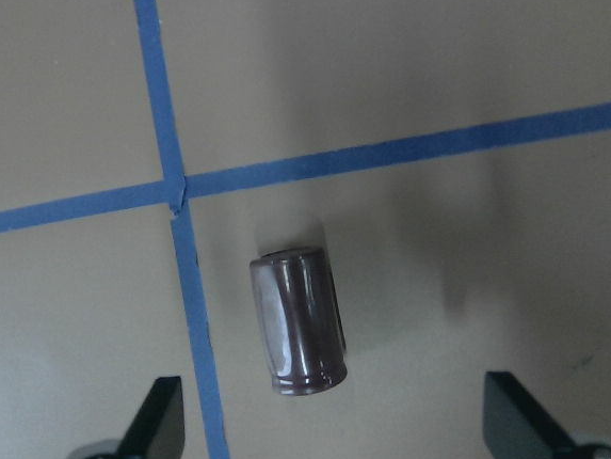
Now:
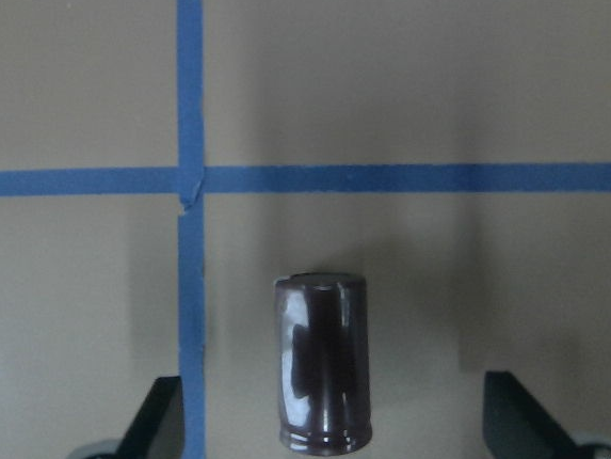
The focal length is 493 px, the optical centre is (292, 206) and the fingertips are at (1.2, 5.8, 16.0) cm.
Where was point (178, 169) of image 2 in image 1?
[164, 182]
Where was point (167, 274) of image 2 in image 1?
[169, 270]
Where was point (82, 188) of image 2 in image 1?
[91, 210]
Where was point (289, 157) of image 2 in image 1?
[252, 158]
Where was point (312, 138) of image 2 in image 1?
[268, 138]
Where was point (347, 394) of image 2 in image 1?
[317, 343]
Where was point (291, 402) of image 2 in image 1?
[276, 357]
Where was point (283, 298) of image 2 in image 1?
[257, 275]
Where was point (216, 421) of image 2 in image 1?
[227, 382]
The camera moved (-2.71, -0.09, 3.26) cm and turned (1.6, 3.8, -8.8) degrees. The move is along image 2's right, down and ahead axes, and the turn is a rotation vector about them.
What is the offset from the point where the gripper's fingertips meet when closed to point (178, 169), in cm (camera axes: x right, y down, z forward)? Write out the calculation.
Match in image 1: (164, 182)
Lens distortion: small
With the camera's turn undone = (164, 182) rotated by (-1.6, -3.8, 8.8) degrees = (133, 173)
Shift in x = 133 − 178 = -45 px
Pixels from centre = 133 − 292 = -159 px
Depth = (focal length × move right − pixels from centre × move ahead) ÷ shift = (493 × (-2.71) − (-159) × 3.26) ÷ (-45) = (-1336.03 − (-518.34)) ÷ (-45) = -817.69 ÷ (-45) = 18.2 cm
Right of the camera = (x − centre x) × depth ÷ focal length = (178 − 292) × 18.2 ÷ 493 = -4.2 cm
Down from the camera = (y − centre y) × depth ÷ focal length = (169 − 206) × 18.2 ÷ 493 = -1.4 cm
From the fingertips = (right, down, depth) − fingertips = (-4.2, -1.4, 18.2) − (1.2, 5.8, 16.0) = (-5.4, -7.2, 2.2) cm
Between the fingers? no
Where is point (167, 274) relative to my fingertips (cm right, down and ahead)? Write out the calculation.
Match in image 1: (169, 270)
Lens distortion: small
With the camera's turn undone = (169, 270) rotated by (-1.6, -3.8, 8.8) degrees = (124, 263)
Shift in x = 124 − 167 = -43 px
Pixels from centre = 124 − 292 = -168 px
Depth = (focal length × move right − pixels from centre × move ahead) ÷ shift = (493 × (-2.71) − (-168) × 3.26) ÷ (-43) = (-1336.03 − (-547.68)) ÷ (-43) = -788.35 ÷ (-43) = 18.3 cm
Right of the camera = (x − centre x) × depth ÷ focal length = (167 − 292) × 18.3 ÷ 493 = -4.6 cm
Down from the camera = (y − centre y) × depth ÷ focal length = (274 − 206) × 18.3 ÷ 493 = 2.5 cm
From the fingertips = (right, down, depth) − fingertips = (-4.6, 2.5, 18.3) − (1.2, 5.8, 16.0) = (-5.8, -3.3, 2.3) cm
Between the fingers? no
